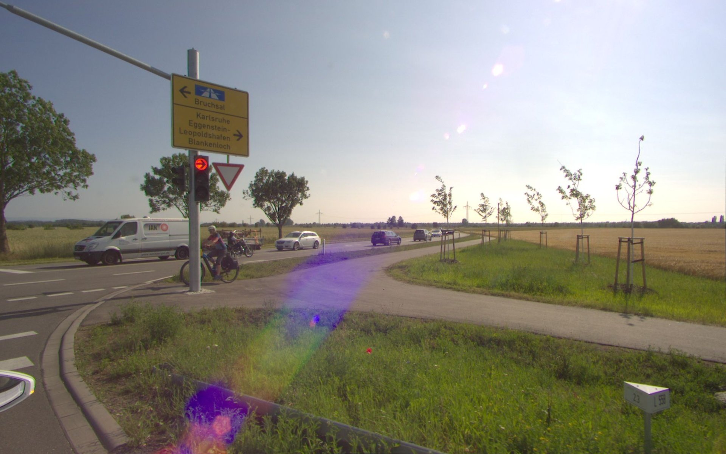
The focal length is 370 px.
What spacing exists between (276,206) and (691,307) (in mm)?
46224

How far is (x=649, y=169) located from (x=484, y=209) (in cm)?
2105

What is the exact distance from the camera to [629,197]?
13.1 metres

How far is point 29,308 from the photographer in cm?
736

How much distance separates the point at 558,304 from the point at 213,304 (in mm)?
8694

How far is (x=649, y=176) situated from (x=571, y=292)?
4.94 m

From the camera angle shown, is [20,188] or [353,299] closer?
[353,299]

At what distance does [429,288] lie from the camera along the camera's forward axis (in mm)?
11762

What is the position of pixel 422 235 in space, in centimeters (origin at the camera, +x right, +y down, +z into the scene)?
(785, 24, 4954)

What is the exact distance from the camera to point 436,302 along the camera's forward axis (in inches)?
371

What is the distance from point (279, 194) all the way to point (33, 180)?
81.2 ft

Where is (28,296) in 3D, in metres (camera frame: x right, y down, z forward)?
(-7.83, 1.41, 8.67)

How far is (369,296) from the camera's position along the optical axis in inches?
395

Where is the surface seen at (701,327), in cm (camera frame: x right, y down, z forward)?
(709, 189, 779)

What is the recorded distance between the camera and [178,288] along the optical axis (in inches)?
397

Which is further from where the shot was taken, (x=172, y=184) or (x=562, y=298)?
(x=172, y=184)

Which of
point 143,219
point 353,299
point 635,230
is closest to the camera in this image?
point 353,299

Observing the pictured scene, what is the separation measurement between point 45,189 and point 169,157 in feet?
35.2

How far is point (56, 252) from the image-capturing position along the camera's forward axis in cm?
2887

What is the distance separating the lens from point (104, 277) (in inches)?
488

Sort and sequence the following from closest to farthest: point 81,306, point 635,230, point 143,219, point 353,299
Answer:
point 81,306 → point 353,299 → point 635,230 → point 143,219

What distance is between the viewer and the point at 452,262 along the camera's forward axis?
69.7 feet
